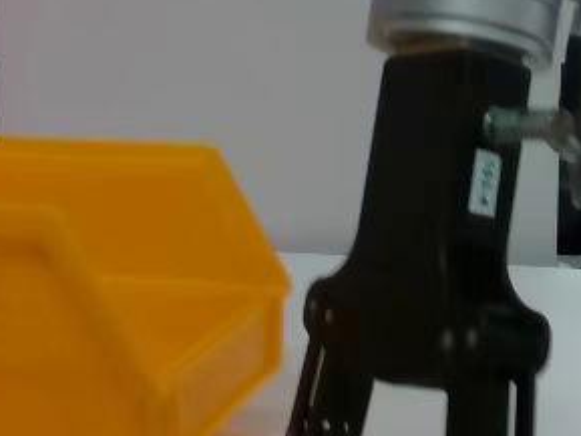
[request] quick check: point column 429, row 147 or point column 131, row 336 closer to cam? Reply in plain English.
[reply] Going with point column 429, row 147.
[request] Find which of point column 395, row 292 and point column 196, row 89 lies farther from the camera. Reply in plain English.
[reply] That would be point column 196, row 89.
[request] Has point column 288, row 23 got more than 50cm of space between it and the camera? Yes or no?
[reply] yes
[request] Give me the range from the camera to point column 222, row 177. (Unit: cm) Reply in plain English.
[reply] The camera is 53.2cm from point column 222, row 177.
